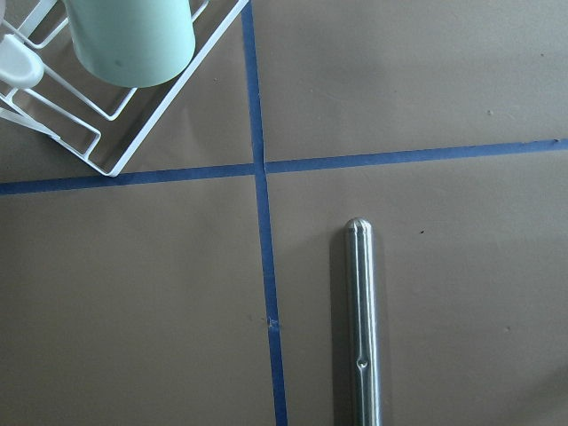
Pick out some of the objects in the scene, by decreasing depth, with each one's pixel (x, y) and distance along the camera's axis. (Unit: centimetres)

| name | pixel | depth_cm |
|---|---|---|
| white wire dish rack | [103, 125] | 34.5 |
| silver metal rod | [363, 303] | 34.3 |
| mint green cup | [121, 43] | 23.1 |

